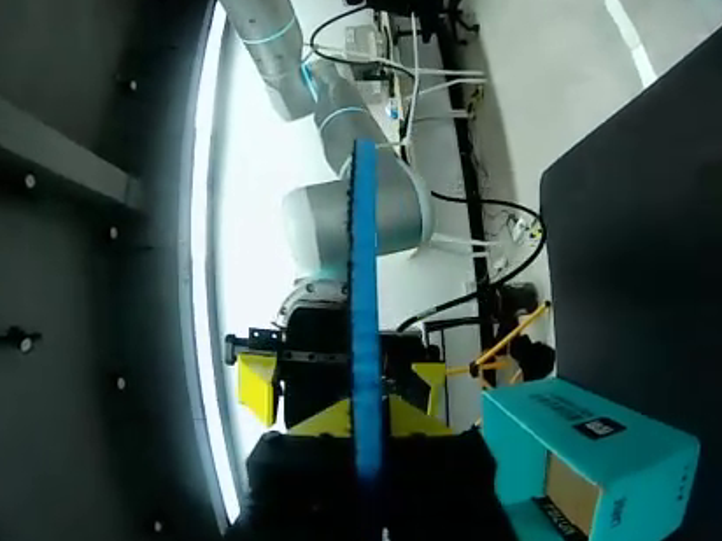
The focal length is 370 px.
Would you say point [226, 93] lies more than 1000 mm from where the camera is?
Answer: yes
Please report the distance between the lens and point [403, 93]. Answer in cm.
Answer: 276.6 cm
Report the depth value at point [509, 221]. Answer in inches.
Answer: 102.3 in
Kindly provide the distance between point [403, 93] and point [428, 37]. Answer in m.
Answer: 0.679 m
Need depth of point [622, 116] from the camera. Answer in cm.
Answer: 36.3 cm
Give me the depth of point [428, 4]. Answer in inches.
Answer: 99.4 in
